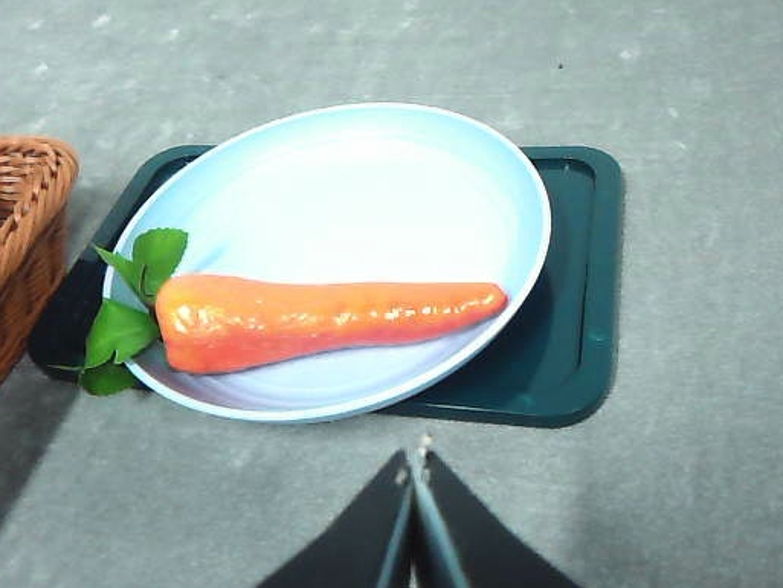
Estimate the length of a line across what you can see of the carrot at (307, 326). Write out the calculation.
Physical size ≈ 11.4 cm
Endpoints: (158, 322), (450, 331)
Size in the image = sqrt((450 - 158)^2 + (331 - 322)^2) = 292 px
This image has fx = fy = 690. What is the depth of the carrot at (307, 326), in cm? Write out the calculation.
Distance = focal length * physical size / size in the image = 690 * 11.4 / 292 = 26.9 cm
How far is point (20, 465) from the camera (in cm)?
29.3
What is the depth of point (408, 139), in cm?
35.2
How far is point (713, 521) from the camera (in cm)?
23.3
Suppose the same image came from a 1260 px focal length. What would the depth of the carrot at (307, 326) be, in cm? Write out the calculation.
Distance = focal length * physical size / size in the image = 1260 * 11.4 / 292 = 49.2 cm
